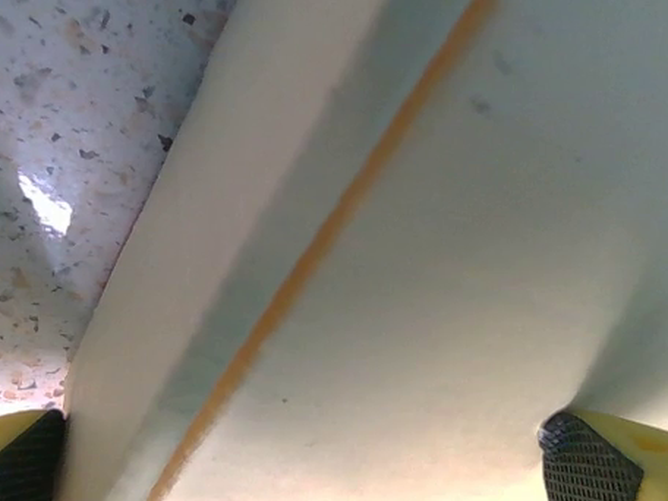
Q: The surface at [478, 202] vs the surface at [510, 412], which is nearer the lens?
A. the surface at [478, 202]
B. the surface at [510, 412]
A: A. the surface at [478, 202]
Q: I want to know how far the surface at [487, 419] is from the camera.
A. 4.4 centimetres
B. 8.8 centimetres
A: B. 8.8 centimetres
Q: Looking at this photo, what's the depth of the surface at [157, 147]?
A. 8.2 centimetres
B. 23.6 centimetres
C. 13.9 centimetres
D. 39.9 centimetres
A: A. 8.2 centimetres
